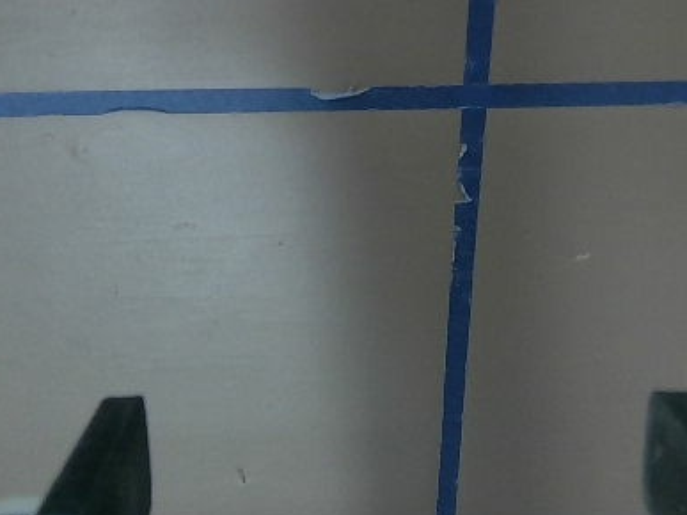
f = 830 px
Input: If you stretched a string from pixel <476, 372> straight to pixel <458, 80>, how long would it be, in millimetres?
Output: about 139 millimetres
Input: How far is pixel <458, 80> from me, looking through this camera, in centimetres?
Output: about 31.7 centimetres
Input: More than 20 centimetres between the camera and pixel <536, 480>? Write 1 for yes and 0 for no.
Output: 1
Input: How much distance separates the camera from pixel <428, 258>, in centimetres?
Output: about 35.5 centimetres
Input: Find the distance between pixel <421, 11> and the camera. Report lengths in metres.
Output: about 0.304 metres
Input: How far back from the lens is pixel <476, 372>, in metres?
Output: about 0.385 metres
